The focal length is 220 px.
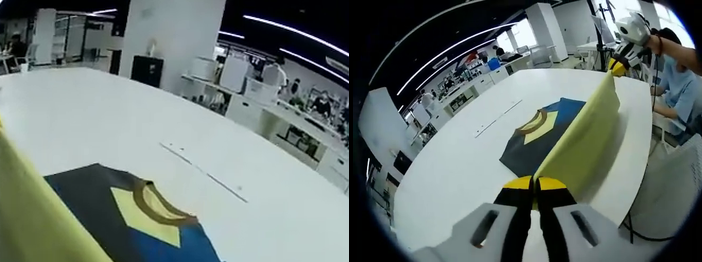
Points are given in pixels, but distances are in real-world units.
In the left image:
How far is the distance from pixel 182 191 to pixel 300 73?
6912mm

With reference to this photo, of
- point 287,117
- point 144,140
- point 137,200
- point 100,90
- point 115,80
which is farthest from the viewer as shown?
point 287,117

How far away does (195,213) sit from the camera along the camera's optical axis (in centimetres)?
39.2

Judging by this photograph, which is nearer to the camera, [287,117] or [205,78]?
[287,117]

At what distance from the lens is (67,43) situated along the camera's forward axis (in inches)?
212.51

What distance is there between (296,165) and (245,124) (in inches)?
62.23

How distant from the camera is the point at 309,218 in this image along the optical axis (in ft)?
1.649

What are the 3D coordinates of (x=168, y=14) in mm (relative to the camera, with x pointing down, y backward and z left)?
(-1681, -2888, 10)

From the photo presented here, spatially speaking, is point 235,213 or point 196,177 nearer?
point 235,213

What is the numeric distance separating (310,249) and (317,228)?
115mm

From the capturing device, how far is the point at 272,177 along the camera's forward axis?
25.64 inches

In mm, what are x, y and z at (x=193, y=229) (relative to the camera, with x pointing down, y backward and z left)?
(161, -346, -36)

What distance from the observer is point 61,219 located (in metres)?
0.123

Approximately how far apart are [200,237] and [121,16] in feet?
12.110

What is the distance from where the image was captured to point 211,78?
2795mm

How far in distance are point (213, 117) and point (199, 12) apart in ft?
8.507

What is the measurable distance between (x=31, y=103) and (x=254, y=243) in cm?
89.8

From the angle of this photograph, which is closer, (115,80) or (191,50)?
(115,80)

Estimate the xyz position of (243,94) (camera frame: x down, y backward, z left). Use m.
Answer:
(-0.465, -2.525, -0.800)

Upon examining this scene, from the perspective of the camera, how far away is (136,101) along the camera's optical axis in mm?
1038

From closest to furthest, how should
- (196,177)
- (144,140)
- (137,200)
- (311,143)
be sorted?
1. (137,200)
2. (196,177)
3. (144,140)
4. (311,143)

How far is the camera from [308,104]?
16.659 ft

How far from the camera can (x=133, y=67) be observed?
115.83 inches
